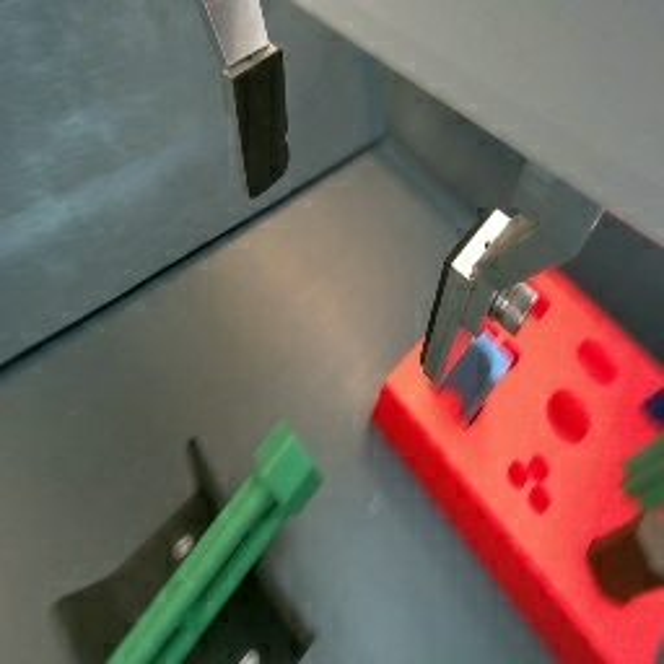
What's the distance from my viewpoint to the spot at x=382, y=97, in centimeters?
57.2

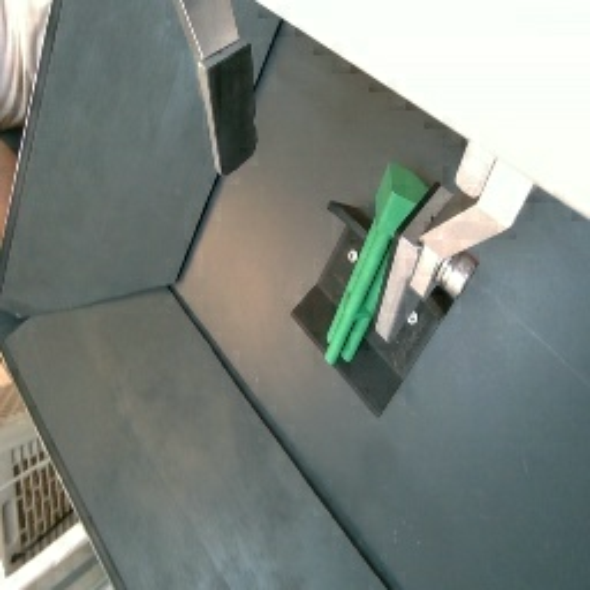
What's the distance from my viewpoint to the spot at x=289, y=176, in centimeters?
41.6

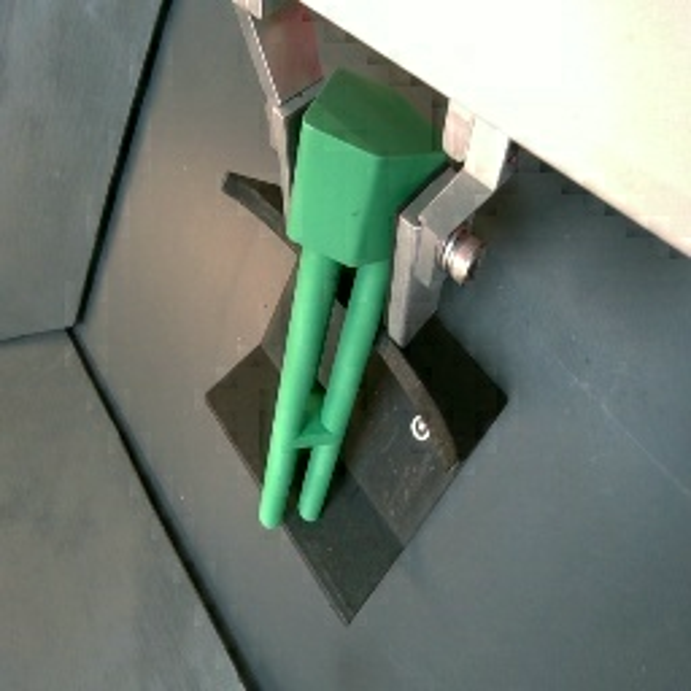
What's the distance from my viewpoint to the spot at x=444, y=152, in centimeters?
11.8

